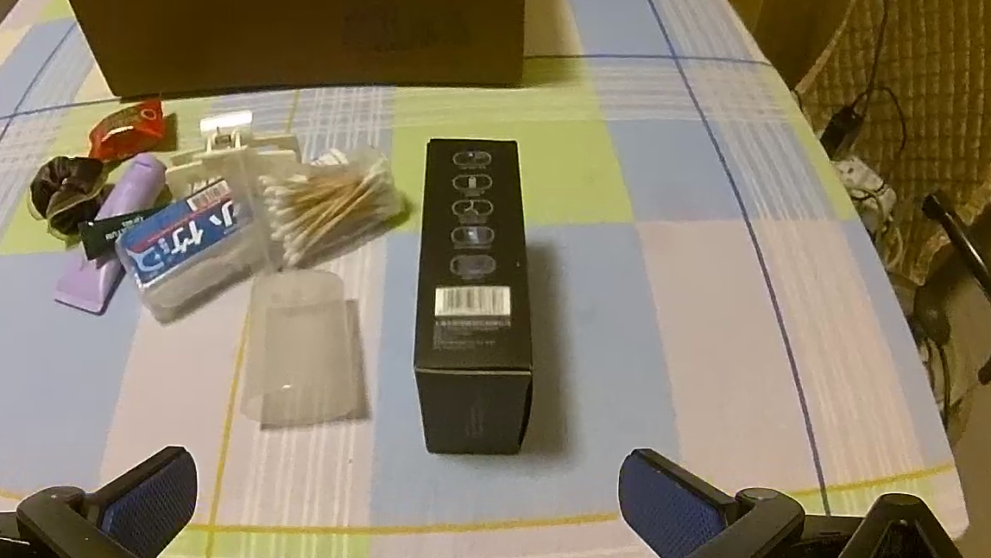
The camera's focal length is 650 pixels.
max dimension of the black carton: 6 inches
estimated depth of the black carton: 9 inches
